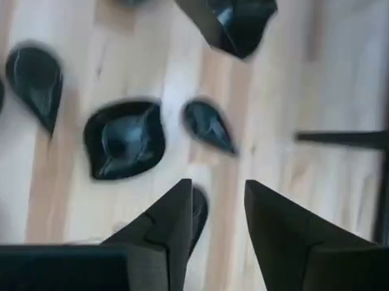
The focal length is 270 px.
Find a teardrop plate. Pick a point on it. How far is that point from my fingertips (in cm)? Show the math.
Where the fingertips would meet: at (220, 189), depth ≈ 10.9 cm
Teardrop plate: at (210, 126), depth ≈ 34.7 cm
Forward = object depth - fingertip depth = 34.7 - 10.9 = 23.8 cm
Right of the fingertips ≈ 1.0 cm
Down from the fingertips ≈ -4.2 cm
Total distance = sqrt(forward^2 + right^2 + down^2) = sqrt(23.8^2 + 1.0^2 + (-4.2)^2) = 24.2 cm
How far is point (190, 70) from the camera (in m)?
0.346
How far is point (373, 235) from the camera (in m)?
0.500
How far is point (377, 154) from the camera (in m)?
0.495
